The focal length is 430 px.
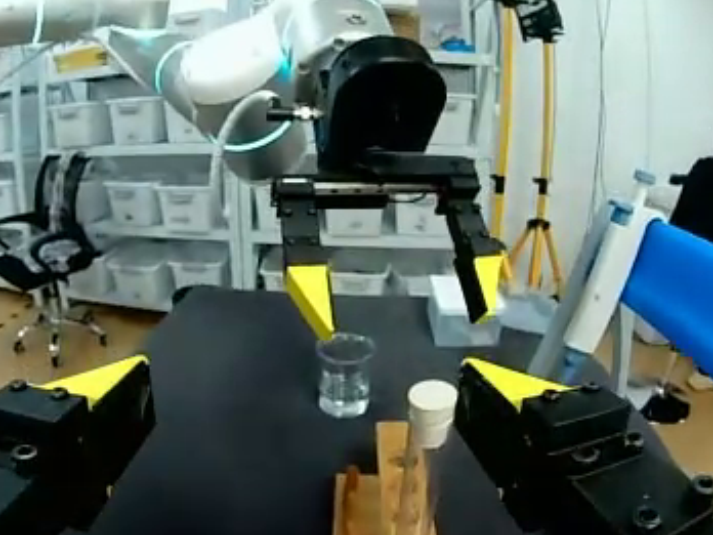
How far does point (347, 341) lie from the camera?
0.501 metres

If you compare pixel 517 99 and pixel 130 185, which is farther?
pixel 517 99

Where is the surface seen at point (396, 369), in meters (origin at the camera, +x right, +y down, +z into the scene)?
(0.056, 0.141, 0.583)

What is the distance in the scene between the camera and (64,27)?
47.2cm

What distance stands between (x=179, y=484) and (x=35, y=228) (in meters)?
2.329

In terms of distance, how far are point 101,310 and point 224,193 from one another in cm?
109.2

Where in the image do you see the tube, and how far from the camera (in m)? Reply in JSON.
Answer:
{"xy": [425, 458], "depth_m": 0.187}

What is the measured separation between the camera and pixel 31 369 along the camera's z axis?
1.557m

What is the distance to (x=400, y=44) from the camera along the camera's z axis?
0.702 ft

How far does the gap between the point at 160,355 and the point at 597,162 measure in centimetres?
254.4

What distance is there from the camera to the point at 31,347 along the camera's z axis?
172.6 cm

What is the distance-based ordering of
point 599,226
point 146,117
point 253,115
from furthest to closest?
point 146,117
point 253,115
point 599,226

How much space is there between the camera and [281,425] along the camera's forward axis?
46.3 centimetres

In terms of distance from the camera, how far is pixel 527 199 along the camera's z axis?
7.706 feet

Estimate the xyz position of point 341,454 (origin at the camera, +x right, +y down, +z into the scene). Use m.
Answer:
(-0.012, 0.197, 0.425)

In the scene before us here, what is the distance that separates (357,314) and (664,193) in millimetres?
2127

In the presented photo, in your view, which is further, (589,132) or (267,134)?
(589,132)

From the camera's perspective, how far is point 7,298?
7.081ft
